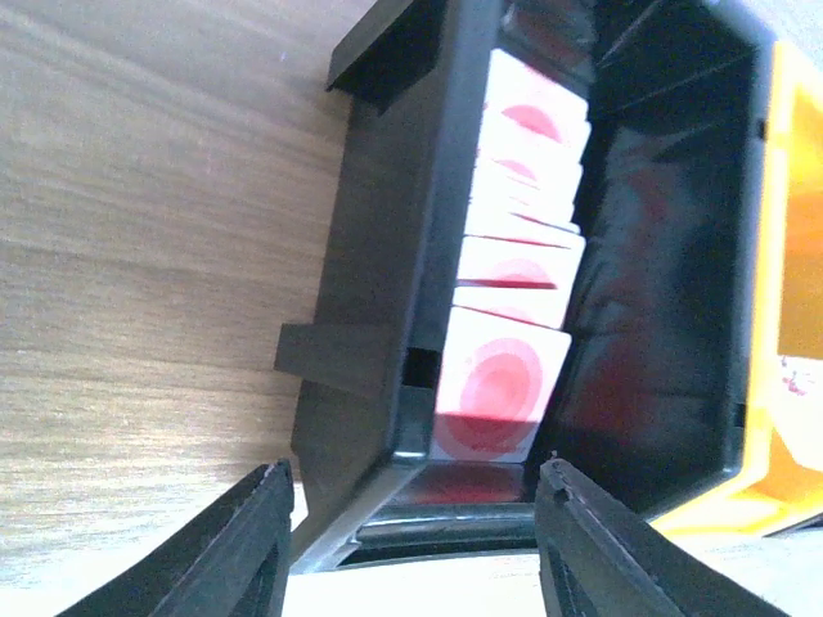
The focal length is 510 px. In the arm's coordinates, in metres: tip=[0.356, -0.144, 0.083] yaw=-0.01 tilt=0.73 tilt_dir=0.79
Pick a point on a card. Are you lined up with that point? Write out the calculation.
Card: pixel (502, 363)
Spot straight below the gripper: (340, 460)
Error right in the image ~ 0.071 m
Error up in the image ~ 0.021 m
Image right, in the arm's axes = (cos(yaw), sin(yaw)) = (cos(-0.01), sin(-0.01)) = (1.000, -0.010)
Image up, in the arm's axes = (-sin(yaw), cos(yaw)) = (0.010, 1.000)
Move = error right * image right + error up * image up = 0.071 * (1.000, -0.010) + 0.021 * (0.010, 1.000) = (0.071, 0.020) m
Target = tip + move = (0.356, -0.144) + (0.071, 0.020) = (0.427, -0.124) m
Length of the move = sqrt(0.071**2 + 0.020**2) = 0.074 m
Lined up (within 0.02 m)? 0.074 >= 0.02, so no
